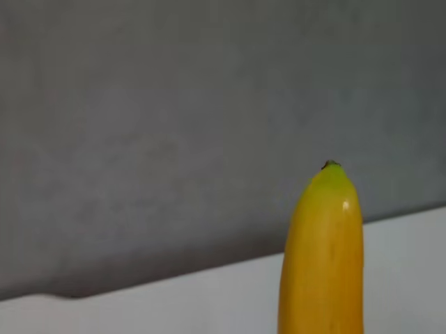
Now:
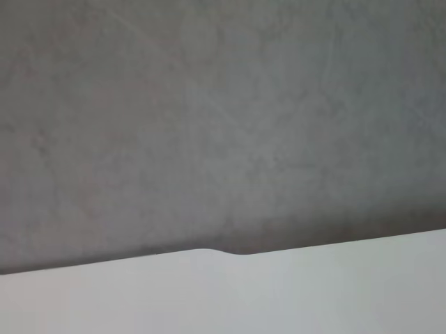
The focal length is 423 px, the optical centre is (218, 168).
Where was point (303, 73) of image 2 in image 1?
[140, 109]
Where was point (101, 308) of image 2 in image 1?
out of view
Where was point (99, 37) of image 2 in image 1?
out of view
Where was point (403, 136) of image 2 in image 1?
[244, 165]
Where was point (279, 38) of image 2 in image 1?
[110, 75]
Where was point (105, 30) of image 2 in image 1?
out of view
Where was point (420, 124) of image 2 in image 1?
[258, 154]
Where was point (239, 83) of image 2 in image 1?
[71, 119]
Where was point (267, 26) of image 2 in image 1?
[95, 64]
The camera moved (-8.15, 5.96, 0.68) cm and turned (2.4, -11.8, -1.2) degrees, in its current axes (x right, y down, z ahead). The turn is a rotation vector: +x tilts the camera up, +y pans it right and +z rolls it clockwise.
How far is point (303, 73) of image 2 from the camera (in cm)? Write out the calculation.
Match in image 1: (140, 109)
Lens distortion: small
With the camera's turn undone = (140, 109) rotated by (-2.4, 11.8, 1.2) degrees = (229, 127)
Shift in x = 229 − 303 = -74 px
Pixels from centre = 229 − 218 = 11 px
Depth = (focal length × move right − pixels from centre × move ahead) / shift = (423 × (-8.15) − 11 × 0.68) / (-74) = (-3447.45 − 7.48) / (-74) = -3454.93 / (-74) = 46.7 cm
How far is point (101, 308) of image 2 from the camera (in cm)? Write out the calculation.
Match in image 1: out of view, so can't triangulate
Depth ≈ 48.3 cm
